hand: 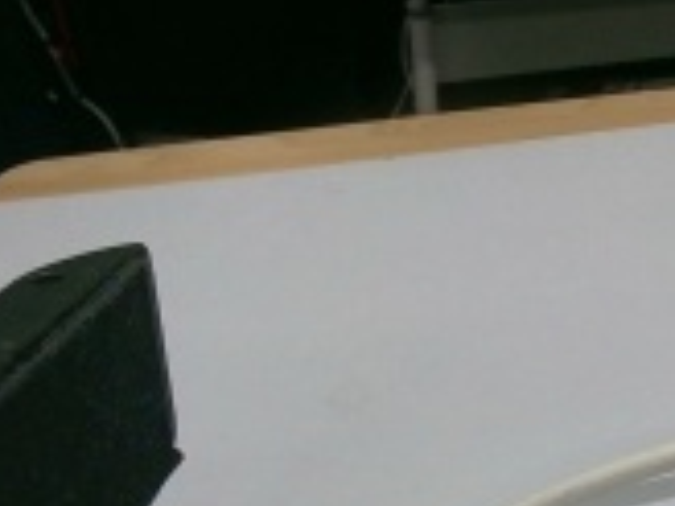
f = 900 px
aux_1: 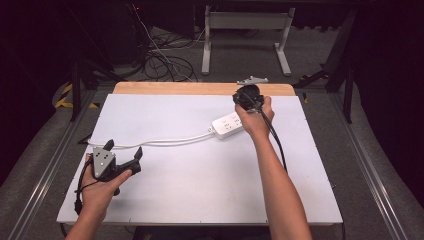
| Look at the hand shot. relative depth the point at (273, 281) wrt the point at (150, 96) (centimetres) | -179 |
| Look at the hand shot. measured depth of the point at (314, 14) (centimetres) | 204 |
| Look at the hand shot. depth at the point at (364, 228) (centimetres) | 38 |
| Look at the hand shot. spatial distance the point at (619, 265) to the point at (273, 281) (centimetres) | 13 |
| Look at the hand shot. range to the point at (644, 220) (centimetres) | 35 |
